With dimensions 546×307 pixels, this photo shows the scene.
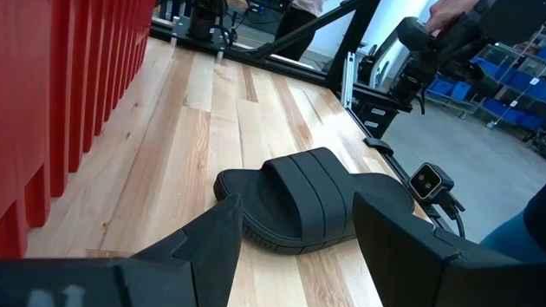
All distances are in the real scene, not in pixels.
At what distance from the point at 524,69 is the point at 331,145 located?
594.4 centimetres

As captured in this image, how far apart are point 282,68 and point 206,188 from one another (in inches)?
20.42

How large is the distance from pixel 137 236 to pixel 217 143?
0.577ft

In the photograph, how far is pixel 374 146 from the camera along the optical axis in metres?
0.55

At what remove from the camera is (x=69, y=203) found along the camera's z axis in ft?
0.76

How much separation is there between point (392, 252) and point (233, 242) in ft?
0.15

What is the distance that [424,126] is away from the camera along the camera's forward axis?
3994mm

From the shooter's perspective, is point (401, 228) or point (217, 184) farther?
point (217, 184)

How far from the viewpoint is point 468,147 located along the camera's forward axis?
3876 millimetres

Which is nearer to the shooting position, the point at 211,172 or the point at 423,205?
the point at 211,172

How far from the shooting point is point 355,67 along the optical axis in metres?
0.75

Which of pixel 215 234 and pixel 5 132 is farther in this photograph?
pixel 5 132

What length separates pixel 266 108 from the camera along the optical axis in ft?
1.74

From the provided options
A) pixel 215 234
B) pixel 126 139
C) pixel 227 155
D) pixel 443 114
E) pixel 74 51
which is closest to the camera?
pixel 215 234

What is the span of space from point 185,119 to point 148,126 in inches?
2.30

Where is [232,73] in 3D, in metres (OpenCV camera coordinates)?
(-0.089, -0.177, 0.623)

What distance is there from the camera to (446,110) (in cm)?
519.2

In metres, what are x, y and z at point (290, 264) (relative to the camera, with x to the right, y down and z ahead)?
(0.017, 0.104, 0.262)

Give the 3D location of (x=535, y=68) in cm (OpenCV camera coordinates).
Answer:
(429.9, -140.0, 453.8)

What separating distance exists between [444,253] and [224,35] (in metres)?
0.71

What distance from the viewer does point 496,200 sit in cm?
273.8

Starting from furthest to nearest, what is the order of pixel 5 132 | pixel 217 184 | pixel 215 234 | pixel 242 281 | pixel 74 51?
pixel 217 184
pixel 242 281
pixel 74 51
pixel 5 132
pixel 215 234

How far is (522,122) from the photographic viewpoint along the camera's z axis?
481.4cm
